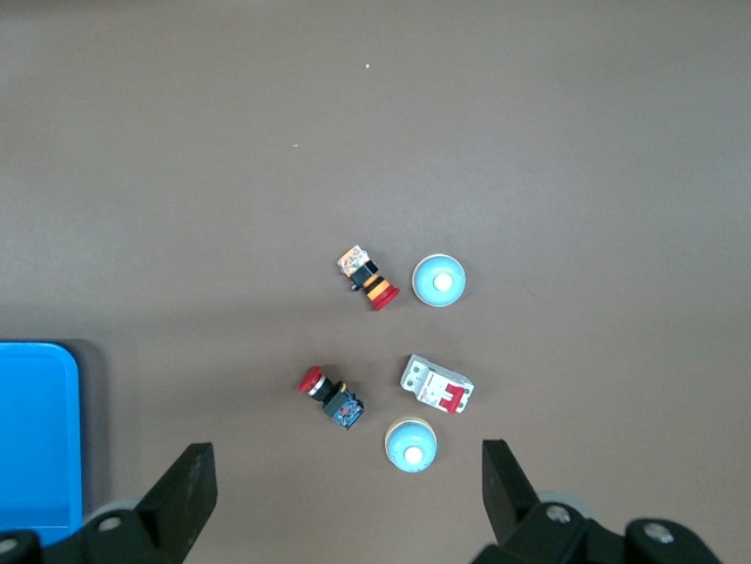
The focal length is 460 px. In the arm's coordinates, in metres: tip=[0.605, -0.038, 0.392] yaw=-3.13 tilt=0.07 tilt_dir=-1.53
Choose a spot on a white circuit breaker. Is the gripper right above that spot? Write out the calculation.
White circuit breaker: at (437, 387)
Spot straight below the gripper: (367, 317)
Gap right in the picture ~ 0.077 m
Gap up in the picture ~ -0.070 m
Picture right, in the arm's axes = (cos(yaw), sin(yaw)) = (cos(-3.13), sin(-3.13)) = (-1.000, -0.012)
Picture up, in the arm's axes = (-sin(yaw), cos(yaw)) = (0.012, -1.000)
Move = gap right * picture right + gap up * picture up = 0.077 * (-1.000, -0.012) + (-0.070) * (0.012, -1.000) = (-0.078, 0.069) m
Target = tip + move = (0.605, -0.038) + (-0.078, 0.069) = (0.527, 0.031) m
Distance to move = sqrt((-0.078)**2 + 0.069**2) = 0.104 m
Lined up (within 0.02 m)? 0.104 >= 0.02, so no
